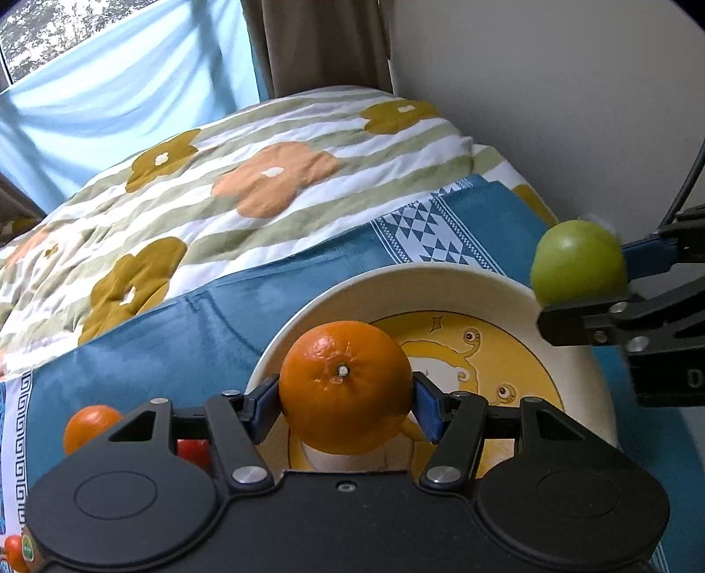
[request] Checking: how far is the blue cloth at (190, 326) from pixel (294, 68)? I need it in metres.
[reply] I get 1.220 metres.
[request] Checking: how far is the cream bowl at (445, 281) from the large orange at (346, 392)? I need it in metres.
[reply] I get 0.111 metres.
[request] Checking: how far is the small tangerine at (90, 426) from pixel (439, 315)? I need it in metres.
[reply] I get 0.236 metres.
